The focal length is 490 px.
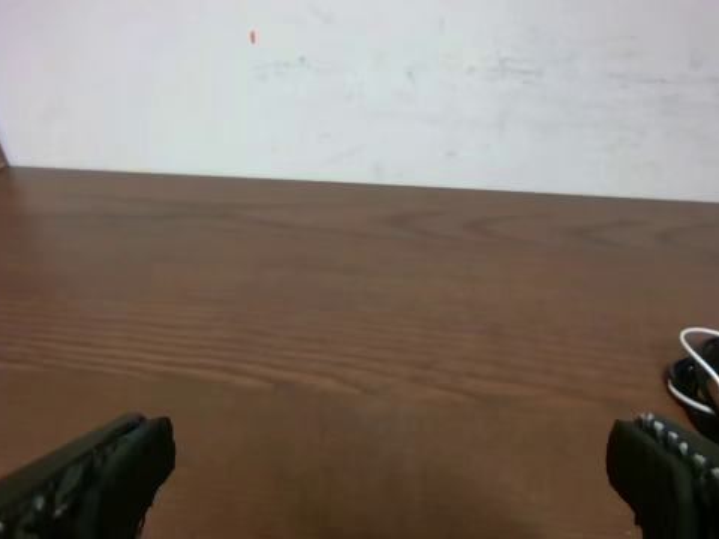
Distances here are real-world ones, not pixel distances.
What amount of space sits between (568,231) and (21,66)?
662 millimetres

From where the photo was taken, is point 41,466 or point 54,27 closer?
point 41,466

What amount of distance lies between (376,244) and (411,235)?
0.040m

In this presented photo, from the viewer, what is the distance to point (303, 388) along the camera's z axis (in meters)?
0.327

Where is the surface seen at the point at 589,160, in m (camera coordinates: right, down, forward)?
(0.277, -0.131, 0.566)

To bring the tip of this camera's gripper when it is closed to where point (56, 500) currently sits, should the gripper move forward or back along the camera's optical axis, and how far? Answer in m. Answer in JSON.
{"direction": "back", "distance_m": 0.029}

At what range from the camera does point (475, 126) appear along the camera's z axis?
22.21 inches

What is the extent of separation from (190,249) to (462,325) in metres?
0.274

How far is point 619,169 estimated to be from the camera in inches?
22.28

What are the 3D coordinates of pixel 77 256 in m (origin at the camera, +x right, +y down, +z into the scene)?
(-0.266, -0.012, 0.478)

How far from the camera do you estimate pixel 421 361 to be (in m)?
0.345

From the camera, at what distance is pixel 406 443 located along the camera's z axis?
28.7 centimetres

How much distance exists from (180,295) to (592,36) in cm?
48.9

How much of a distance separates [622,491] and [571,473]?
0.678 ft

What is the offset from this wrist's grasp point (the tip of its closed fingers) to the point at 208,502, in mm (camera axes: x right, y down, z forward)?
(-84, 88, 164)

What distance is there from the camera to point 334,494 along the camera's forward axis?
0.260 m

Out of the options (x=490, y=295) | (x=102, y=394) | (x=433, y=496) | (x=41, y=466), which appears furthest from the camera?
(x=490, y=295)

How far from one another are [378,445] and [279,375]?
8.9 centimetres

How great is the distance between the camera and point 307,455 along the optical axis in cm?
28.2

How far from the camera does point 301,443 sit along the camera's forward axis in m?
0.288

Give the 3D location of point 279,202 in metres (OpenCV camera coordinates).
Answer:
(-0.092, -0.078, 0.577)

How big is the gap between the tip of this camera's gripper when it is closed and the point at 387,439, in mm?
206

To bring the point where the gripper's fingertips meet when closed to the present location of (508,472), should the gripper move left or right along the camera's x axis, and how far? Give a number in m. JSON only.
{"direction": "right", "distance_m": 0.078}

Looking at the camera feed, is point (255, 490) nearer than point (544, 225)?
Yes

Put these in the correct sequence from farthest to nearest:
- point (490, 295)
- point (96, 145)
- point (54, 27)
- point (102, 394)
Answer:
point (96, 145), point (54, 27), point (490, 295), point (102, 394)

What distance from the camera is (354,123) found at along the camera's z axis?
0.583 metres

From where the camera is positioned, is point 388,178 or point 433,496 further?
point 388,178
